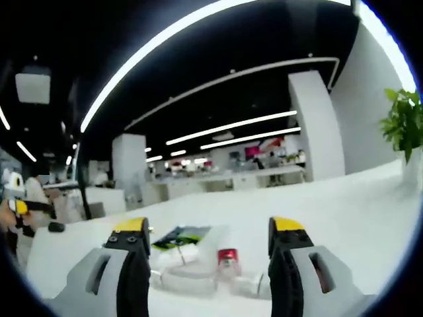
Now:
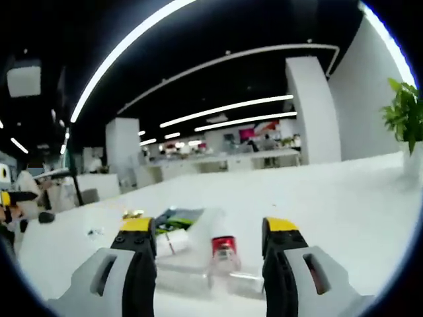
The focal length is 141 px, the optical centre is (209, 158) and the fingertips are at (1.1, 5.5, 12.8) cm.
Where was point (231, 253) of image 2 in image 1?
[233, 262]
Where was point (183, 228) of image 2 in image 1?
[192, 242]
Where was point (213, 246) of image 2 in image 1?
[219, 257]
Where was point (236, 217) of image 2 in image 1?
[242, 234]
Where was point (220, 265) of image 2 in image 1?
[224, 271]
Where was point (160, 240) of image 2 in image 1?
[173, 253]
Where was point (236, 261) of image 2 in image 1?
[237, 268]
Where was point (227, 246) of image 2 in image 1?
[230, 256]
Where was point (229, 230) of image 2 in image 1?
[233, 245]
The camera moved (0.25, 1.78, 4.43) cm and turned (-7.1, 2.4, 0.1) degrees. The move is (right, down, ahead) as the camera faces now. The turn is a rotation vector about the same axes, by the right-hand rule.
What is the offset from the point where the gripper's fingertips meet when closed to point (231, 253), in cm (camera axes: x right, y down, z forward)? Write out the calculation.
Same point in image 1: (233, 262)
Lens distortion: too large to triangulate
Depth ≈ 15.4 cm
Right of the camera ≈ 2.9 cm
Down from the camera ≈ 12.7 cm
Offset = (right, down, depth) - fingertips = (2.9, 12.7, 15.4) - (1.1, 5.5, 12.8) = (1.8, 7.2, 2.6) cm
Is that point where the fingertips would close? no
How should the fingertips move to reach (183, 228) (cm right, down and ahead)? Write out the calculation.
Same point in image 1: (192, 242)
Lens distortion: too large to triangulate
Depth ≈ 29.1 cm
Right of the camera ≈ -6.1 cm
Down from the camera ≈ 16.2 cm
Offset = (right, down, depth) - fingertips = (-6.1, 16.2, 29.1) - (1.1, 5.5, 12.8) = (-7.2, 10.7, 16.3) cm
Is that point where the fingertips would close? no
